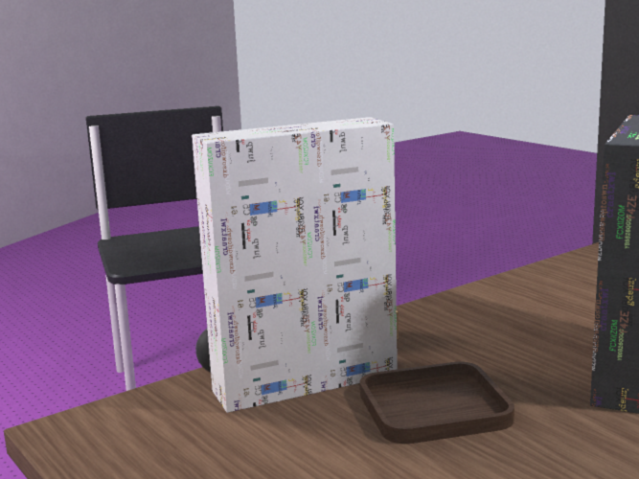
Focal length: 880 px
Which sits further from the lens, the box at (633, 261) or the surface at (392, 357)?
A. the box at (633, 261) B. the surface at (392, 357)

B

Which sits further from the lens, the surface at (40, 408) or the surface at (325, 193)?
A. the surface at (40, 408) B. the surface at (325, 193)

A

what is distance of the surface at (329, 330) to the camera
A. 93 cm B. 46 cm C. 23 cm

A

